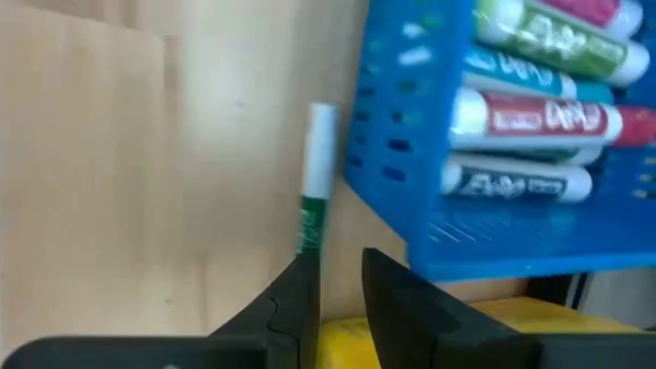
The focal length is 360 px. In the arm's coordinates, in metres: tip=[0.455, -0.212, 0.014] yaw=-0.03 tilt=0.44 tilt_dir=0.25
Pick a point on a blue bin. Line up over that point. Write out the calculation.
Blue bin: at (503, 164)
Spot straight below the gripper: (318, 242)
Gap right in the picture ≈ 0.071 m
Gap up in the picture ≈ 0.025 m
Picture right, in the arm's axes = (cos(yaw), sin(yaw)) = (cos(-0.03), sin(-0.03)) = (1.000, -0.030)
Picture up, in the arm's axes = (-sin(yaw), cos(yaw)) = (0.030, 1.000)
Move = gap right × picture right + gap up × picture up = 0.071 × (1.000, -0.030) + 0.025 × (0.030, 1.000) = (0.072, 0.023) m
New position = tip + move = (0.455, -0.212) + (0.072, 0.023) = (0.527, -0.189) m
Length of the move = √(0.072² + 0.023²) = 0.076 m
Lined up to begin with (within 0.02 m)? 0.076 ≥ 0.02, so no
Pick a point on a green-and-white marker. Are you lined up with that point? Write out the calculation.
Green-and-white marker: at (312, 180)
Spot straight below the gripper: (318, 242)
Gap right in the picture ≈ -0.003 m
Gap up in the picture ≈ 0.022 m
Picture right, in the arm's axes = (cos(yaw), sin(yaw)) = (cos(-0.03), sin(-0.03)) = (1.000, -0.030)
Picture up, in the arm's axes = (-sin(yaw), cos(yaw)) = (0.030, 1.000)
Move = gap right × picture right + gap up × picture up = -0.003 × (1.000, -0.030) + 0.022 × (0.030, 1.000) = (-0.002, 0.022) m
New position = tip + move = (0.455, -0.212) + (-0.002, 0.022) = (0.453, -0.190) m
Length of the move = √((-0.002)² + 0.022²) = 0.022 m
Lined up (within 0.02 m)? 0.022 ≥ 0.02, so no
